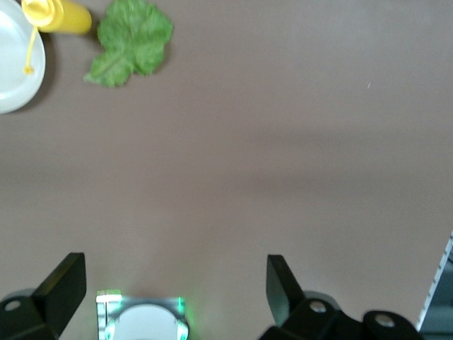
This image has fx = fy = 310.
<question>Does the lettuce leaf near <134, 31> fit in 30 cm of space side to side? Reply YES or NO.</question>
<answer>YES</answer>
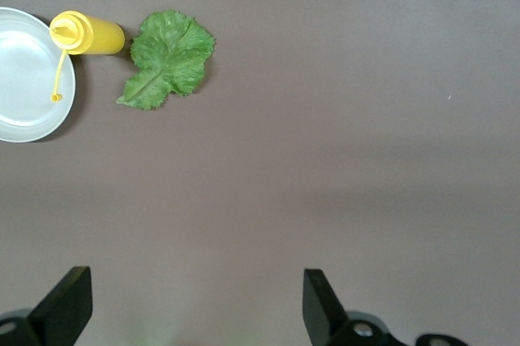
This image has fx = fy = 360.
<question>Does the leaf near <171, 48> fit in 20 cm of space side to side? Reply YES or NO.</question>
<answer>YES</answer>
